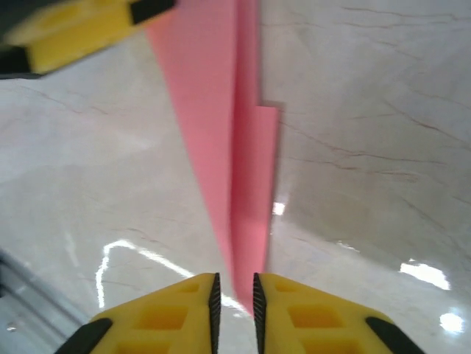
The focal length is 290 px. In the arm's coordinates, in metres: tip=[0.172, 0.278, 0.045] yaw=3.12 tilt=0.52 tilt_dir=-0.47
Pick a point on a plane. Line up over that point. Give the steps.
Plane: at (235, 163)
Spot straight below the gripper: (275, 240)
Offset right in the image ~ -0.019 m
Offset up in the image ~ 0.033 m
Image right, in the arm's axes = (cos(yaw), sin(yaw)) = (cos(3.12), sin(3.12)) = (-1.000, 0.022)
Image up, in the arm's axes = (-sin(yaw), cos(yaw)) = (-0.022, -1.000)
Move = offset right * image right + offset up * image up = -0.019 * (-1.000, 0.022) + 0.033 * (-0.022, -1.000) = (0.018, -0.033) m
Target = tip + move = (0.172, 0.278) + (0.018, -0.033) = (0.190, 0.245) m
Distance to move = sqrt(0.018**2 + (-0.033)**2) = 0.038 m
Lined up before moving (within 0.02 m)? 0.038 >= 0.02, so no
